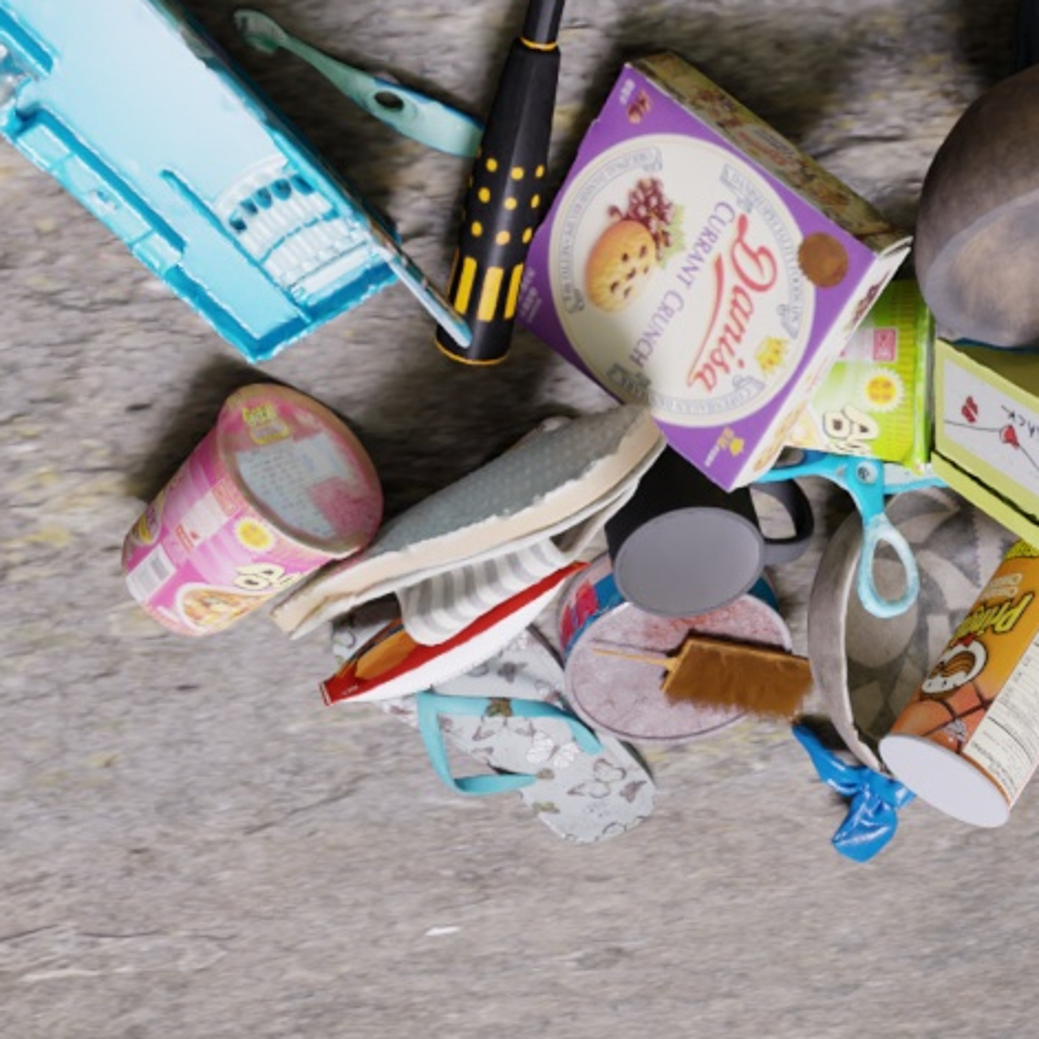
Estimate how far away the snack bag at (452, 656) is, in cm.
104.2
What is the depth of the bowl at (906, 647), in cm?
112.2
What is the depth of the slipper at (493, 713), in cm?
117.7
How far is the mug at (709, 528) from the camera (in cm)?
105.4
